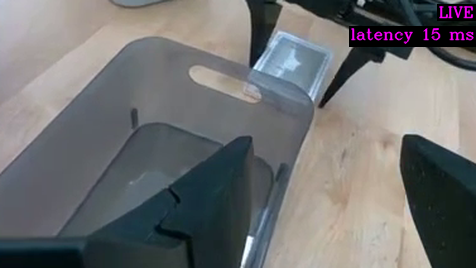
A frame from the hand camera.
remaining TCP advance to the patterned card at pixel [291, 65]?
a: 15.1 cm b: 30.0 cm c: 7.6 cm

b

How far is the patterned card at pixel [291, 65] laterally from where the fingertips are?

left: 0.8 cm

